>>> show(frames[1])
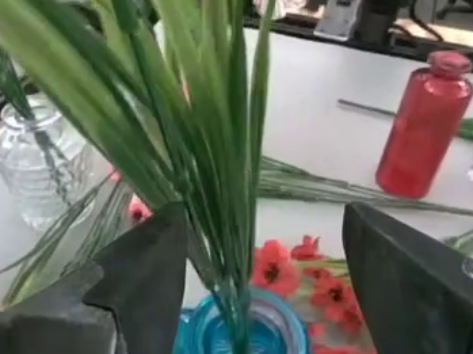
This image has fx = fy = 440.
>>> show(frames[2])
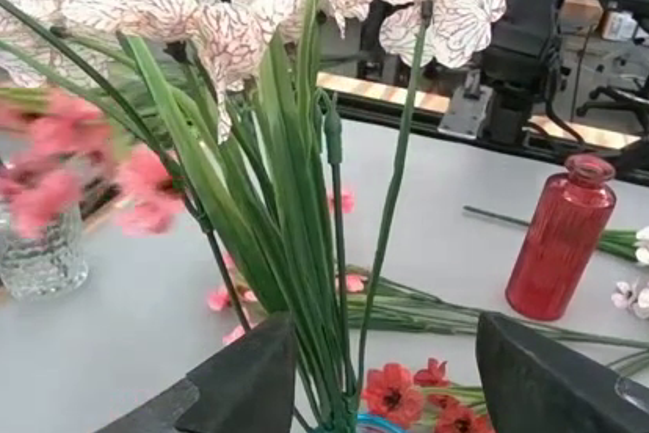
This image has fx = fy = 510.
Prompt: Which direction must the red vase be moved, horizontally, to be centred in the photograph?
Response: left

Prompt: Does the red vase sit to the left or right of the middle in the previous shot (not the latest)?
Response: right

